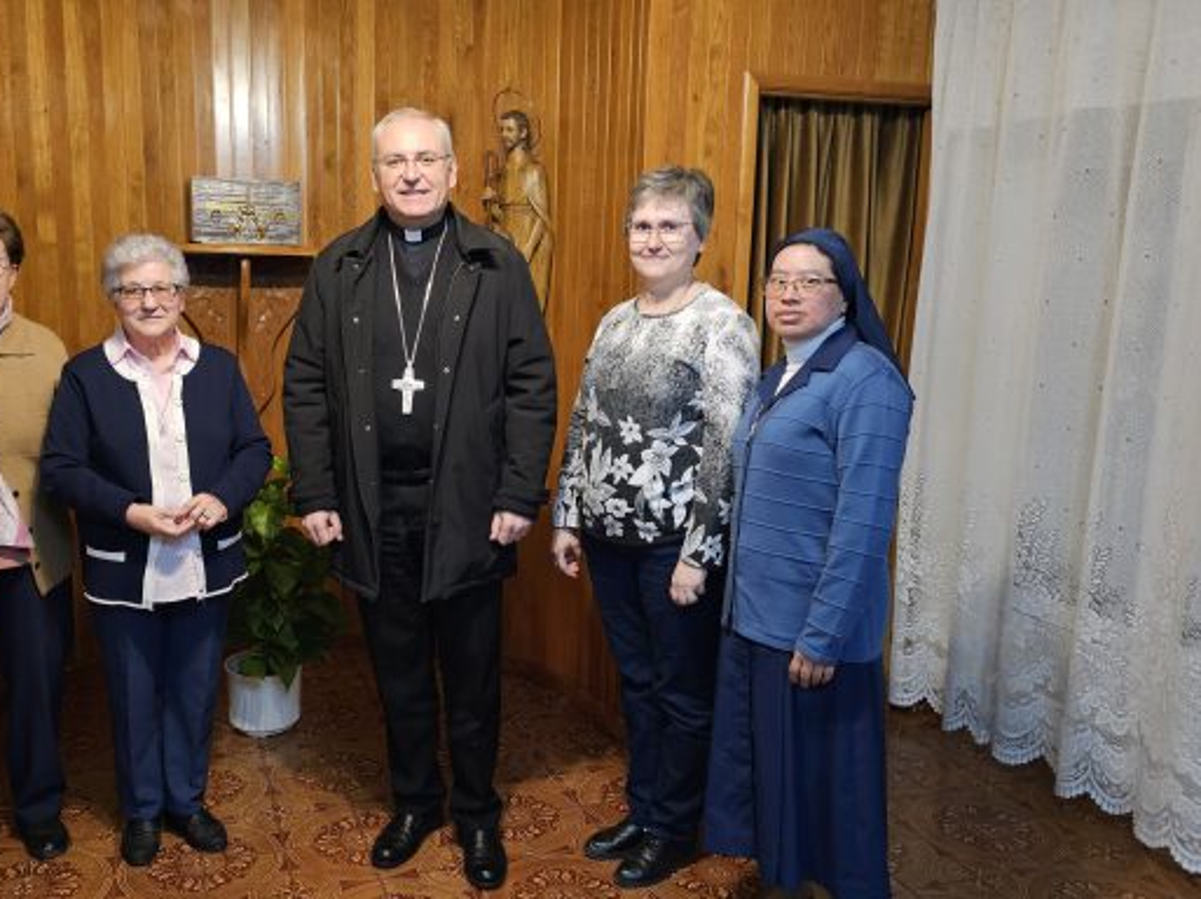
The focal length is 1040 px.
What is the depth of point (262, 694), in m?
3.023
